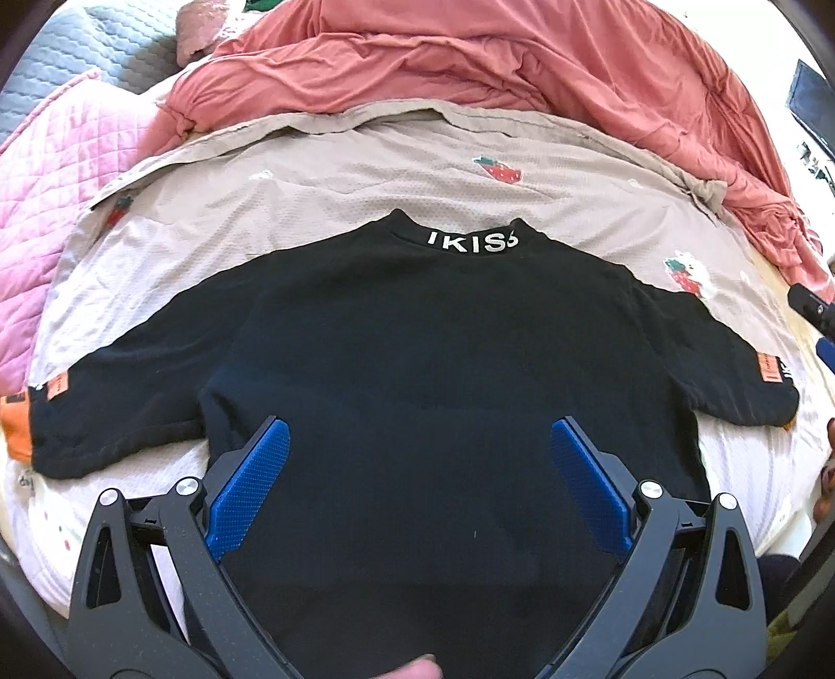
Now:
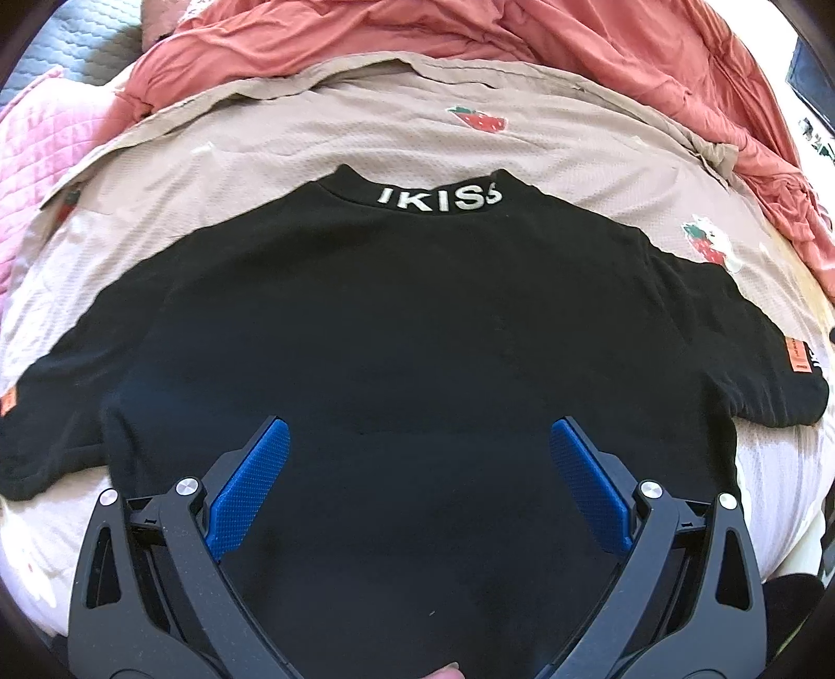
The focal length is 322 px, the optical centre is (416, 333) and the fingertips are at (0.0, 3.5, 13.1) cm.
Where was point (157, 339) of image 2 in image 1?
[251, 337]
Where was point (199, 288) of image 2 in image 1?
[287, 299]
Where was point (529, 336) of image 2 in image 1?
[535, 348]
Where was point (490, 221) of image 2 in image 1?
[509, 261]
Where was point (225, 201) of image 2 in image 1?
[295, 228]
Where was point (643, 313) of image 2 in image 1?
[622, 332]
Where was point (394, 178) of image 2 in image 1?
[435, 222]
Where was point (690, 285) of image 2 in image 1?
[664, 310]
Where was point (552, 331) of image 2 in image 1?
[552, 345]
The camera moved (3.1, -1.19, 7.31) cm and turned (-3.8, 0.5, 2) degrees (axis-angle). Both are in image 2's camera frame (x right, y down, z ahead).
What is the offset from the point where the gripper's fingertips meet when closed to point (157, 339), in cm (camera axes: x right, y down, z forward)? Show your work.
Same point in image 1: (251, 337)
Lens distortion: too large to triangulate
Depth by eye ≈ 15.4 cm
Right of the camera ≈ -16.3 cm
Down from the camera ≈ 0.4 cm
From the fingertips = (right, down, depth) − fingertips = (-16.3, 0.4, 15.4) − (0.0, 3.5, 13.1) = (-16.3, -3.1, 2.3) cm
Between the fingers? no
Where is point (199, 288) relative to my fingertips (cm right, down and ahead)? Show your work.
Same point in image 1: (287, 299)
Lens distortion: too large to triangulate
Depth by eye ≈ 17.2 cm
Right of the camera ≈ -14.1 cm
Down from the camera ≈ -2.9 cm
From the fingertips = (right, down, depth) − fingertips = (-14.1, -2.9, 17.2) − (0.0, 3.5, 13.1) = (-14.1, -6.4, 4.1) cm
Between the fingers? no
